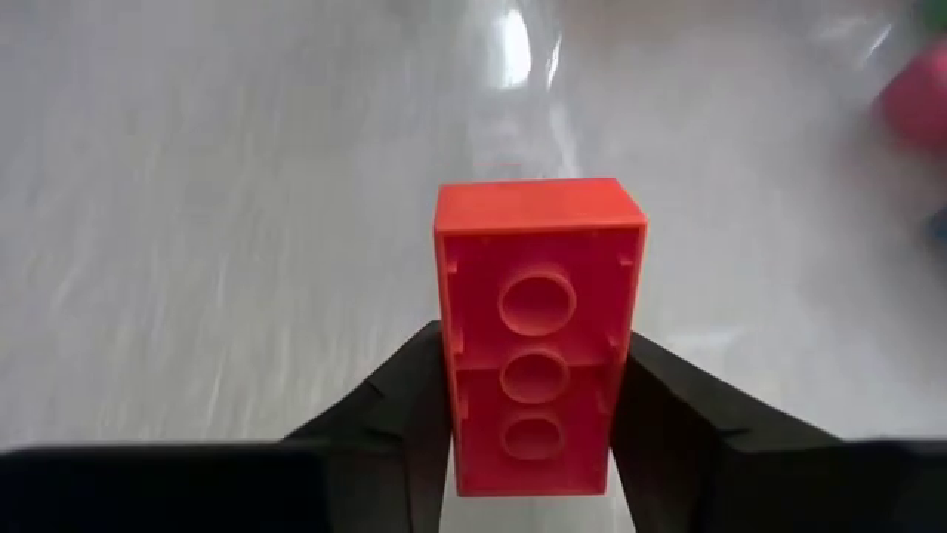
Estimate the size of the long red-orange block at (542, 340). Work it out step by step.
Actual size ~ 6.5 cm
Endpoints: (538, 181), (547, 493)
Size in pixels = sqrt((547 - 538)**2 + (493 - 181)**2) = 312 px
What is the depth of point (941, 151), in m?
0.204
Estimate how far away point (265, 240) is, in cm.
22.6
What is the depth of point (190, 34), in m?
0.296
